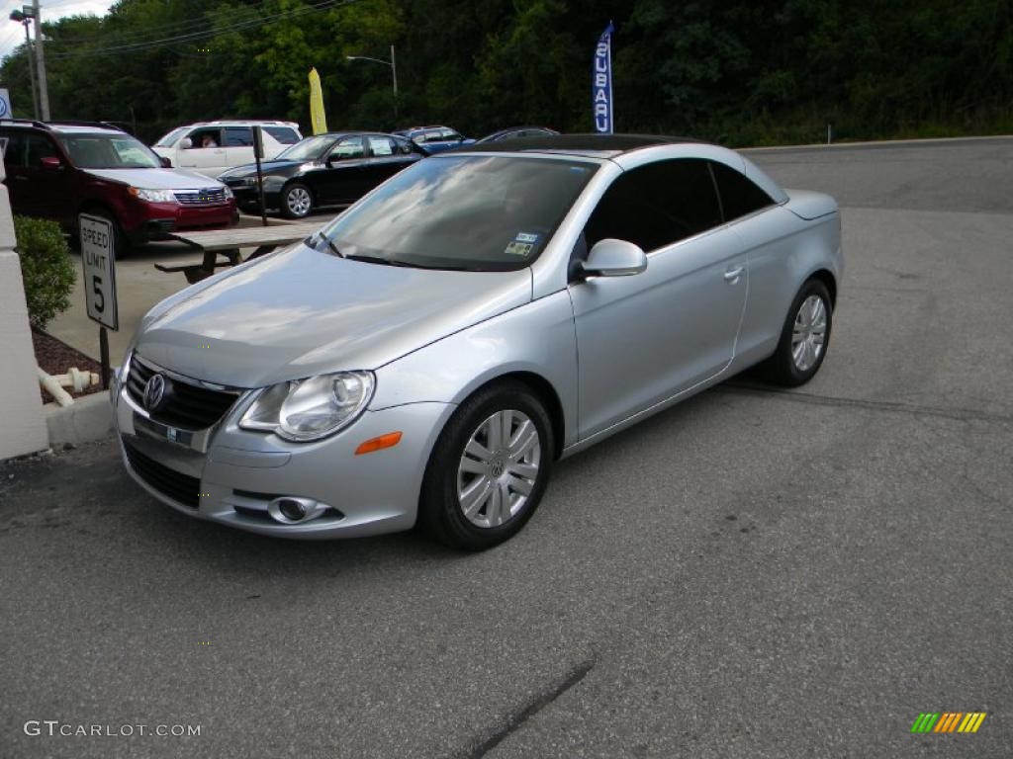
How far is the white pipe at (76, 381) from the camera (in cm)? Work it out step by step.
Endpoints: (54, 375), (98, 385)
True size ≈ 27.6 cm
Size in the image = √((98 − 54)² + (385 − 375)²) = 45 px
Focal length ≈ 940 px
Distance = focal length × true size / size in the image = 940 × 27.6 / 45 = 576.5 cm
